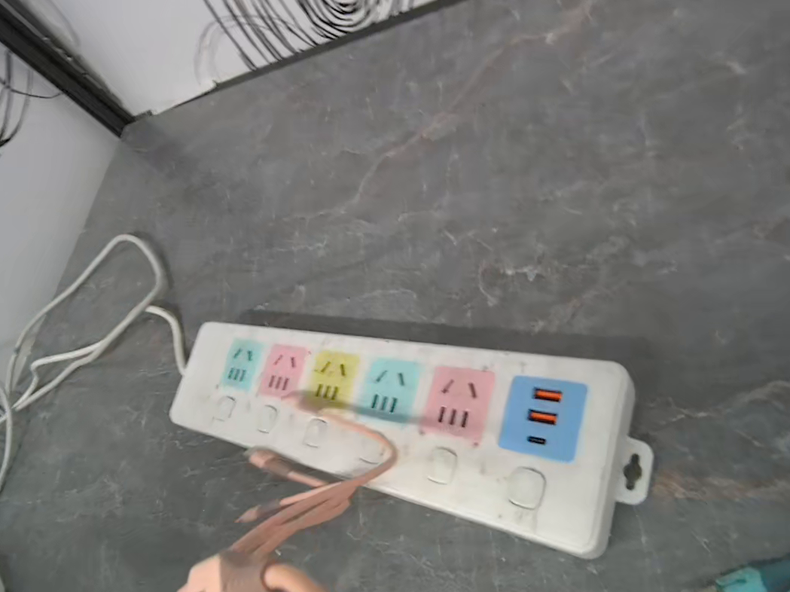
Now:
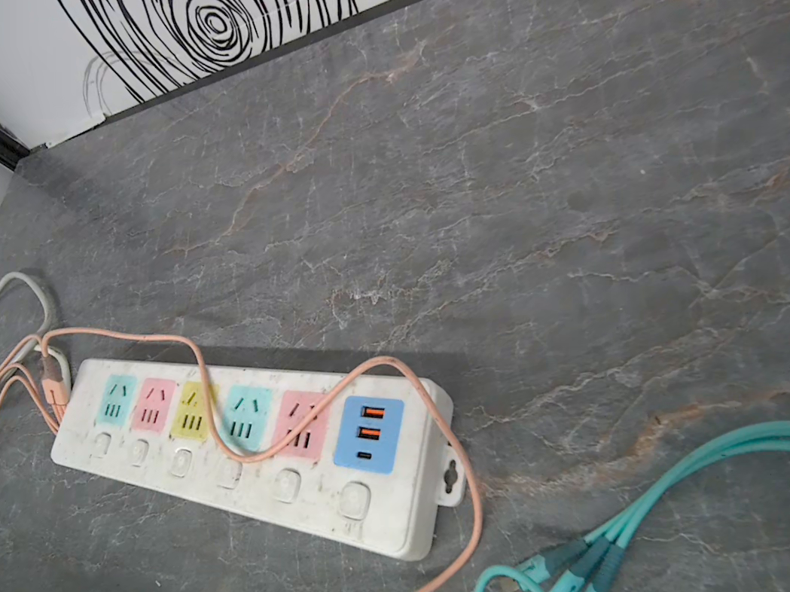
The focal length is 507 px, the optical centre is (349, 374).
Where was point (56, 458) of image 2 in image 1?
[175, 418]
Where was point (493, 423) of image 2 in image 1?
[685, 417]
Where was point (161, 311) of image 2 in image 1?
[280, 279]
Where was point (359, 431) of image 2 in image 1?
[530, 414]
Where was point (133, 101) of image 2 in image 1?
[245, 68]
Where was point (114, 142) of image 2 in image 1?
[226, 108]
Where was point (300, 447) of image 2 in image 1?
[457, 425]
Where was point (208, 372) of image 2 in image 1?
[344, 341]
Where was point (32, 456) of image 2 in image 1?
[141, 415]
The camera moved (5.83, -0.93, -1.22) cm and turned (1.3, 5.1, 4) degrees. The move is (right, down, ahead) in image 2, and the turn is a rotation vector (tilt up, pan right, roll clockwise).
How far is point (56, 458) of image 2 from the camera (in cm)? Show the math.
Match in image 1: (175, 418)
Lens distortion: small
Without the rotation = (175, 418) rotated by (-1.3, -5.1, -4) degrees = (126, 445)
Disparity in x = 126 − 56 = 70 px
Pixels from centre = 126 − 349 = -223 px
Depth = (focal length × move right − pixels from centre × move ahead) ÷ disparity = (507 × 5.83 − (-223) × (-1.22)) ÷ 70 = (2955.81 − 272.06) ÷ 70 = 2683.75 ÷ 70 = 38.3 cm
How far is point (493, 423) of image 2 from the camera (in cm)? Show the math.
Match in image 1: (685, 417)
Lens distortion: small
Without the rotation = (685, 417) rotated by (-1.3, -5.1, -4) degrees = (626, 405)
Disparity in x = 626 − 493 = 133 px
Pixels from centre = 626 − 349 = 277 px
Depth = (focal length × move right − pixels from centre × move ahead) ÷ disparity = (507 × 5.83 − 277 × (-1.22)) ÷ 133 = (2955.81 − (-337.94)) ÷ 133 = 3293.75 ÷ 133 = 24.8 cm
